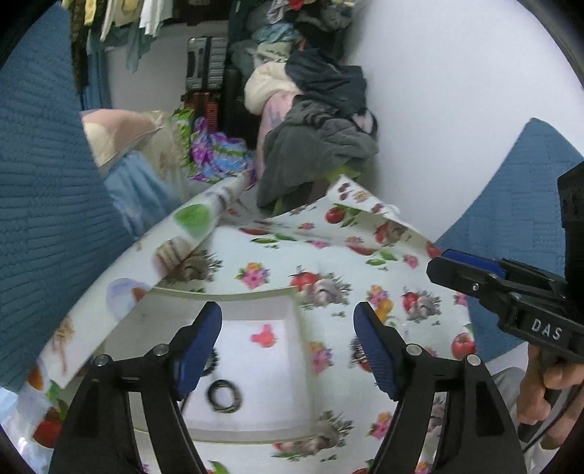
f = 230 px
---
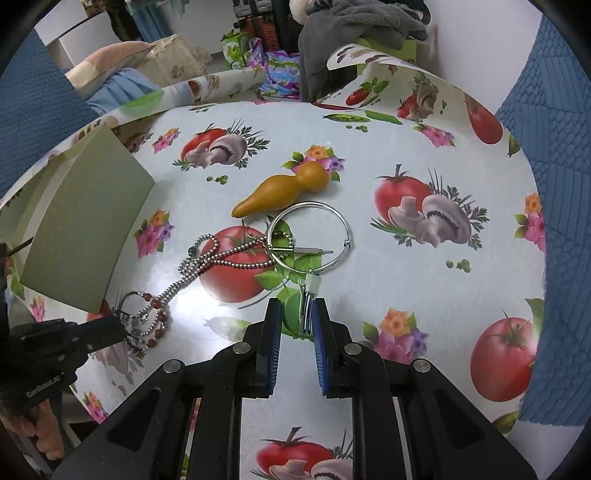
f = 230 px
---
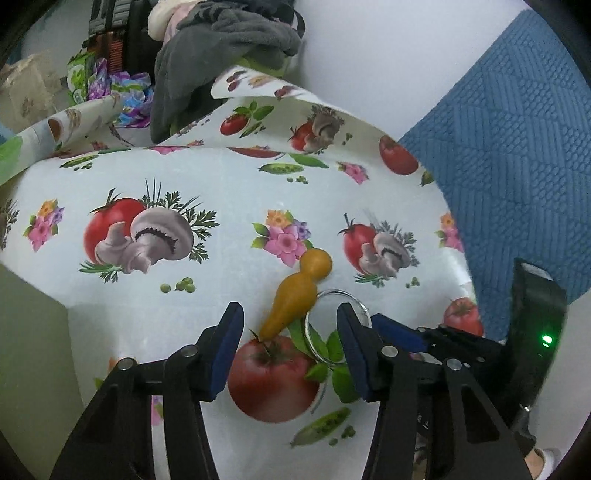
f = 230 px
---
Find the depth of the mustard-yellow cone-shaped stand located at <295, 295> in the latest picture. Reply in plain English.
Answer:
Looks like 15.7 cm.
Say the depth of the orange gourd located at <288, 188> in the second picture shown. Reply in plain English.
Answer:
I'd say 18.2 cm.
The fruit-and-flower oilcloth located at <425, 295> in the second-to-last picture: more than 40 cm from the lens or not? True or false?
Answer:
False.
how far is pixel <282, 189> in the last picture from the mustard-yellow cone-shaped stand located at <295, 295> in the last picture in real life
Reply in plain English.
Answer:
approx 11.9 cm
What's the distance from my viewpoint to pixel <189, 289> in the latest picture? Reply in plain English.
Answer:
Around 15.1 cm.
